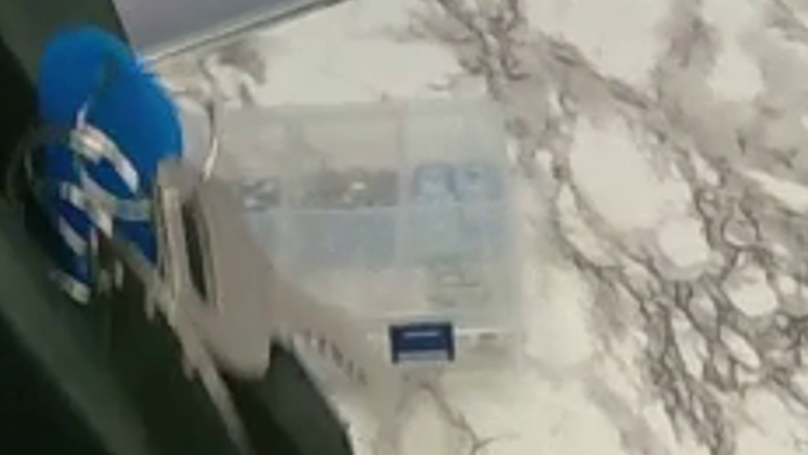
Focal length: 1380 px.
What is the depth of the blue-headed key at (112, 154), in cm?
16.2
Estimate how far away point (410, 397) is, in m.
0.588
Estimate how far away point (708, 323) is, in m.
0.615
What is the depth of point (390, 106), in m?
0.640
